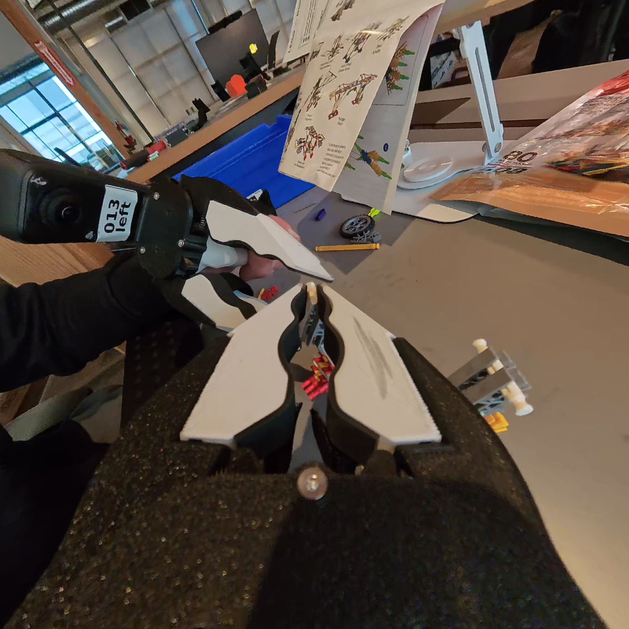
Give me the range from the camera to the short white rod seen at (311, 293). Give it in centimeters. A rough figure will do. It's roughly 14 centimeters from the lens.
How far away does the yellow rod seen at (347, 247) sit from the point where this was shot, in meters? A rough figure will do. 0.32 meters.
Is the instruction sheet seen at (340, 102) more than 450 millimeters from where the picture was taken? no
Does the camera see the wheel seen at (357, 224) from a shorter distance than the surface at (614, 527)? no
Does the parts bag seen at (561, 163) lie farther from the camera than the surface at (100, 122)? no
